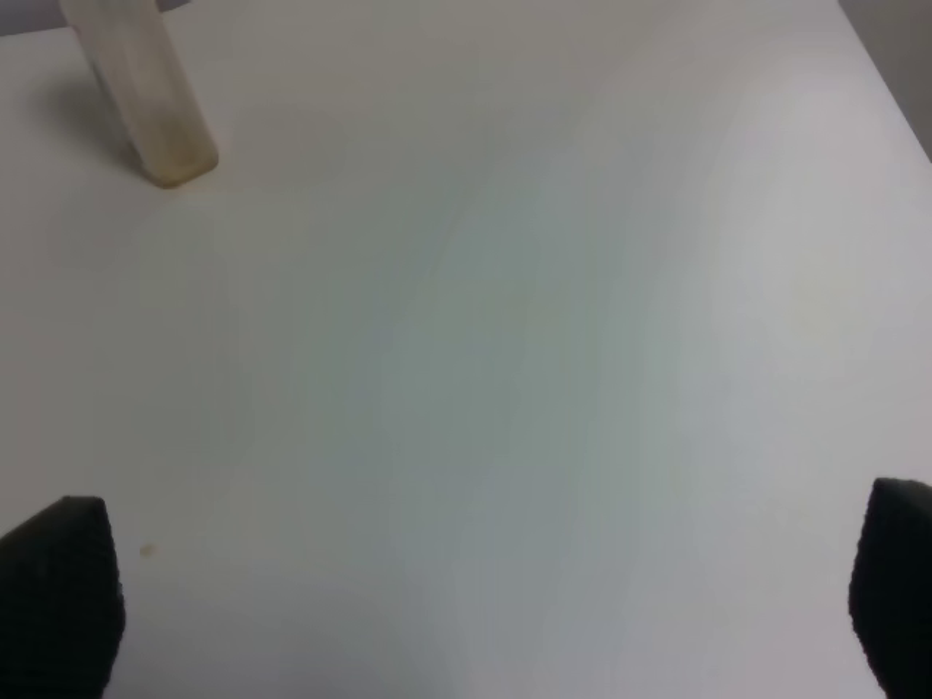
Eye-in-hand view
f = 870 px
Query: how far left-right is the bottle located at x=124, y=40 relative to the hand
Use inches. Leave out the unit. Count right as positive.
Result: -6.7
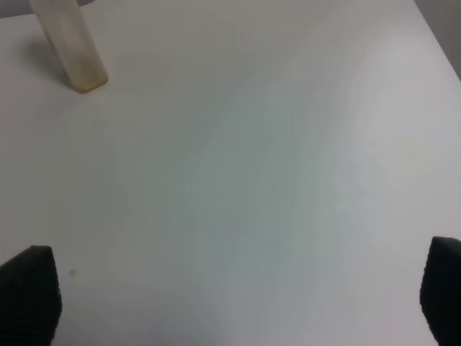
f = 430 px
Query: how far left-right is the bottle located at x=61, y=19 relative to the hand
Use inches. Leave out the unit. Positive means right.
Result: -6.7
